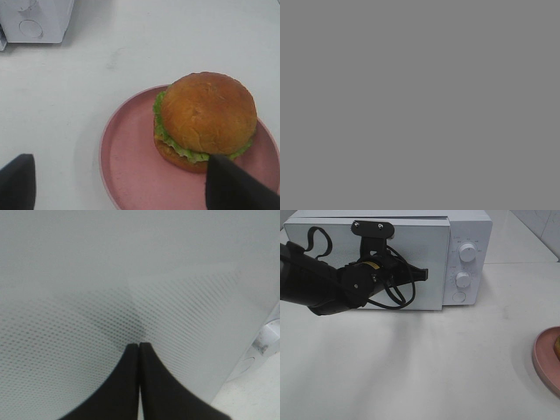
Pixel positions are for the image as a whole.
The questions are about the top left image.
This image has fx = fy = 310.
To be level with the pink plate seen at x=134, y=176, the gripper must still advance 21.3 centimeters.
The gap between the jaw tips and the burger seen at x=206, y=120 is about 20.2 centimeters.
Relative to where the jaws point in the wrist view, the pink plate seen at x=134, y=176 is 15.4 centimeters down.
